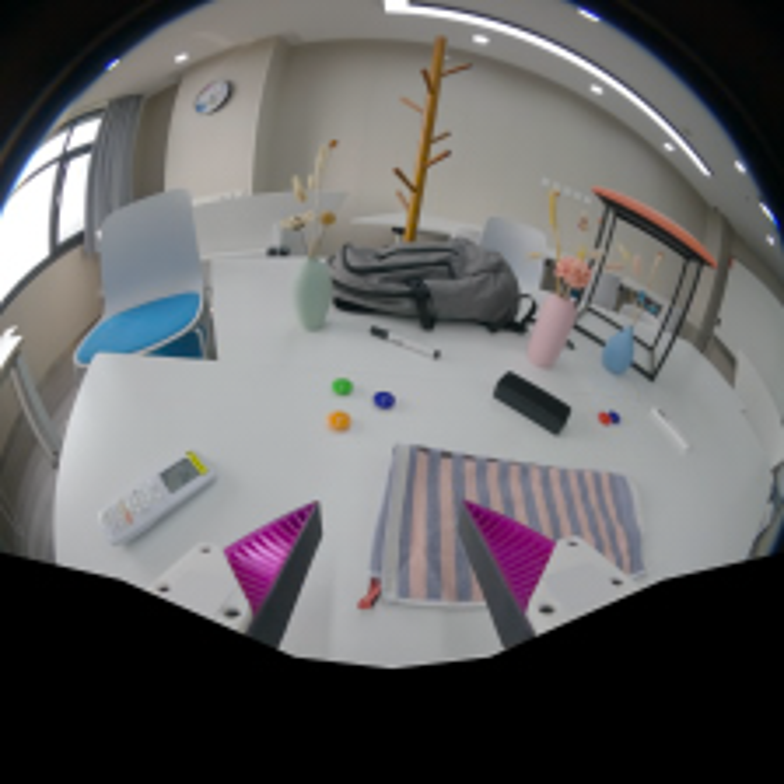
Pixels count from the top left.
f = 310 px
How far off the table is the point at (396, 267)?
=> About 0.107 m.
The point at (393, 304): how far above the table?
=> About 0.041 m.
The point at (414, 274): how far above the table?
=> About 0.101 m.
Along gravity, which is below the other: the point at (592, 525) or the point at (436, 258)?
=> The point at (592, 525).
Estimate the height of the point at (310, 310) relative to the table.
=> About 0.046 m.
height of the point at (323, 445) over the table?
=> About 0.000 m.
